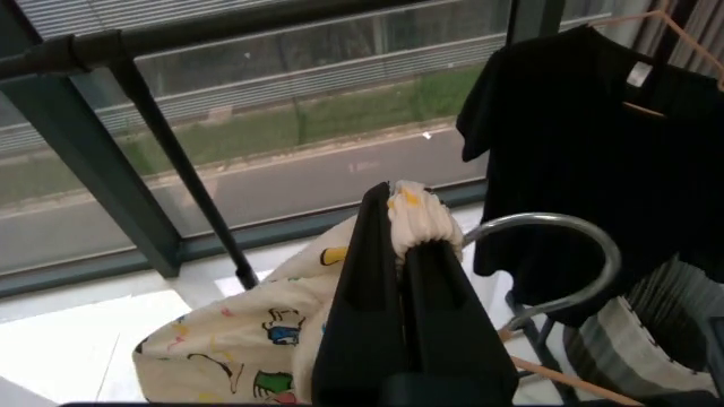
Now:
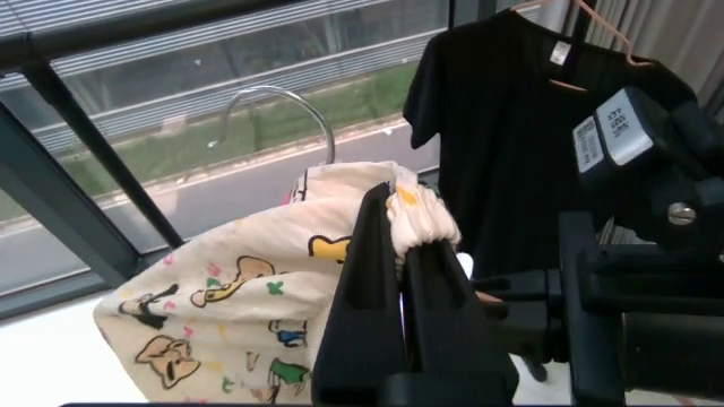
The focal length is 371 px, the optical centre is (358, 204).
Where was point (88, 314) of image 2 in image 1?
[128, 288]
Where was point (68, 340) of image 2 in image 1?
[108, 310]
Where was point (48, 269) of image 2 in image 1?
[95, 242]
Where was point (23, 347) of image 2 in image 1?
[69, 312]
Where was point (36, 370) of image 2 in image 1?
[80, 334]
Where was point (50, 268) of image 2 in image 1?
[97, 241]
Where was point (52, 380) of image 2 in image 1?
[93, 345]
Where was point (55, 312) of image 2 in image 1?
[99, 283]
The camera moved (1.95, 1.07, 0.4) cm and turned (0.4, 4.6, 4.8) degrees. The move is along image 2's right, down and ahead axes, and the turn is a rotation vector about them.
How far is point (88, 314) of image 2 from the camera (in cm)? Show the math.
Match in image 1: (128, 288)
Lens distortion: small
Without the rotation = (128, 288) rotated by (-0.4, -4.6, -4.8) degrees = (93, 317)
Disparity in x = 93 − 88 = 5 px, too small to triangulate
Depth ≈ 163.4 cm
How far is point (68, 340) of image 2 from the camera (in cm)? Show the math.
Match in image 1: (108, 310)
Lens distortion: small
Without the rotation = (108, 310) rotated by (-0.4, -4.6, -4.8) degrees = (72, 342)
Disparity in x = 72 − 68 = 4 px, too small to triangulate
Depth ≈ 155.5 cm
